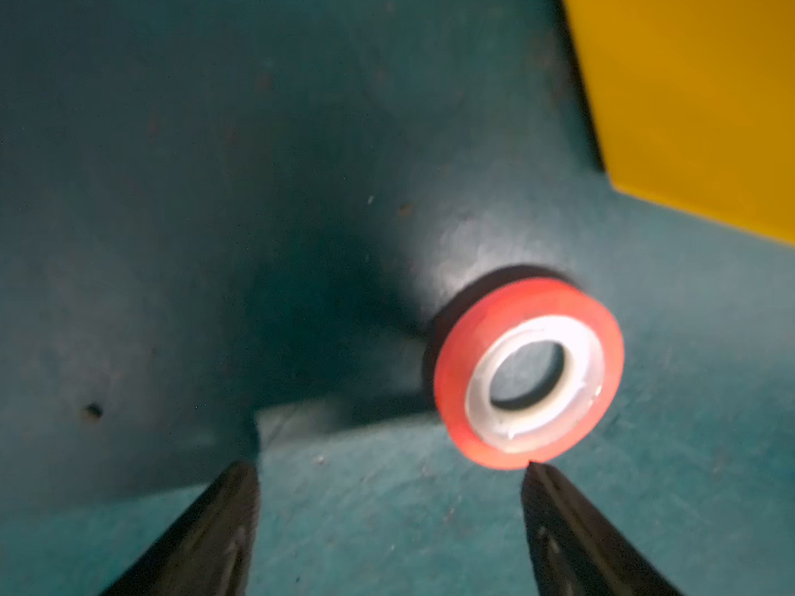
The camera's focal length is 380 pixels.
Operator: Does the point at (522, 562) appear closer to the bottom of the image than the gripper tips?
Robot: Yes.
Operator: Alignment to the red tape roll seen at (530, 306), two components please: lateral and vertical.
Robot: Depth aside, aligning with the red tape roll needs a move of 3.2 cm right and 4.2 cm up.
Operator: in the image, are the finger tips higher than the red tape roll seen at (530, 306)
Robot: No.
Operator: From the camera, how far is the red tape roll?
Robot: The red tape roll sits 8.9 cm from the camera.
